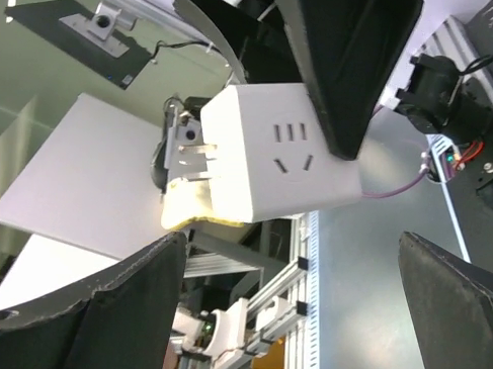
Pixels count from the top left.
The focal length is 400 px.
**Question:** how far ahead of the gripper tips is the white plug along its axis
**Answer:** 0.033 m.

